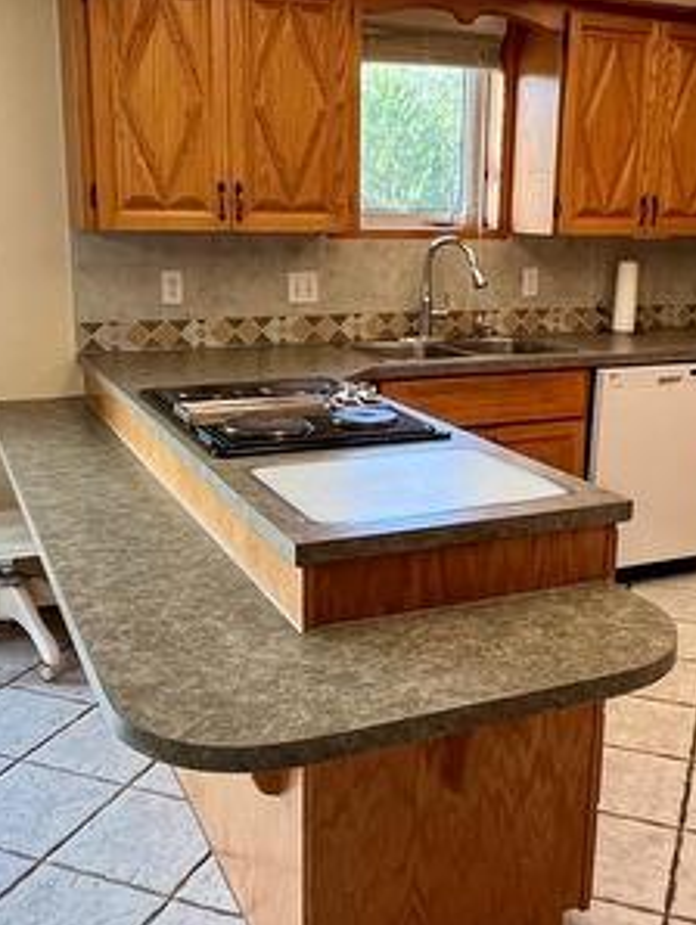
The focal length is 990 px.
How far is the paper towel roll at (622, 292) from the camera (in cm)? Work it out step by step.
Endpoints: (628, 259), (622, 334)
True span ≈ 32.8 cm
Apparent span = √((628 − 622)² + (334 − 259)²) = 75 px
Depth = focal length × true span / apparent span = 990 × 32.8 / 75 = 433.0 cm
